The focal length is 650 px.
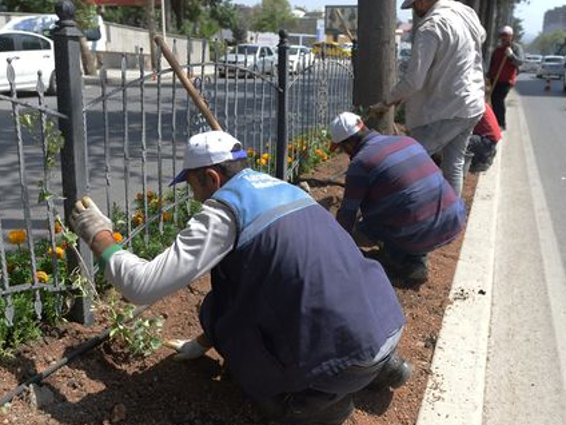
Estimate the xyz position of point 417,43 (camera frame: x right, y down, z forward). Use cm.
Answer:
(105, -133, 507)

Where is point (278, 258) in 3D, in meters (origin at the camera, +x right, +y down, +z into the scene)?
(-0.02, 0.16, 2.25)

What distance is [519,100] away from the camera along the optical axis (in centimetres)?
2230

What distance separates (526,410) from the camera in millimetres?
3155

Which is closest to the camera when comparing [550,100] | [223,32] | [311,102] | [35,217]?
[223,32]

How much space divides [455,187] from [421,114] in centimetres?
72

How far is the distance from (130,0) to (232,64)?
161 feet

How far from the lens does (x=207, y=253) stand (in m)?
2.27

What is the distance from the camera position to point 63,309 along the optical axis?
311 centimetres

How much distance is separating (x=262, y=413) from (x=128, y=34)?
3857cm

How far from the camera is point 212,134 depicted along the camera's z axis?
2.47 metres

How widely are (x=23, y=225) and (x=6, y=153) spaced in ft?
11.4

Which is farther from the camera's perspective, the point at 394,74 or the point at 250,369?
the point at 394,74

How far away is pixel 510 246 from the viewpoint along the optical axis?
5.86 meters

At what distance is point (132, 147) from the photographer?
8776 mm

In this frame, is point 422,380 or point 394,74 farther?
point 394,74

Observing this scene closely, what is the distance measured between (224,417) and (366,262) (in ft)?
2.88

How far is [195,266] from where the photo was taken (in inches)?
89.7

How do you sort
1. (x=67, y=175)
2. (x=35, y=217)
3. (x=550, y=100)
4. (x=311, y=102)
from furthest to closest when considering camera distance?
(x=550, y=100), (x=311, y=102), (x=35, y=217), (x=67, y=175)

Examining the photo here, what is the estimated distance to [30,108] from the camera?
2.67 meters

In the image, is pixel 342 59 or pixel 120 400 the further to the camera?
pixel 342 59

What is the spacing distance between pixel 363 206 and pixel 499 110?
28.1ft

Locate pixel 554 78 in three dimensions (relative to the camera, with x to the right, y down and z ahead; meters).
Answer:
(17.46, -8.62, 41.18)
